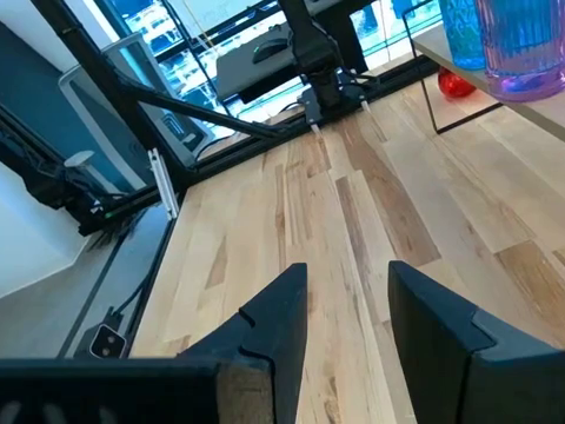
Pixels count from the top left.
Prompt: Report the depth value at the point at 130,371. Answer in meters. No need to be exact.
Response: 0.04

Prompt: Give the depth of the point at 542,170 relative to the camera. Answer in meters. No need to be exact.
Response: 0.40

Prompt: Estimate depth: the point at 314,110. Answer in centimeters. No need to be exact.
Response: 78

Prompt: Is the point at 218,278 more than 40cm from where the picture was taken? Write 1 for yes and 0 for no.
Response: 1

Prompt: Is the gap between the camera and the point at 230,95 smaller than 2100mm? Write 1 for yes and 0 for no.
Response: 1

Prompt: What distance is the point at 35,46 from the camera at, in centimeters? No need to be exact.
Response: 323

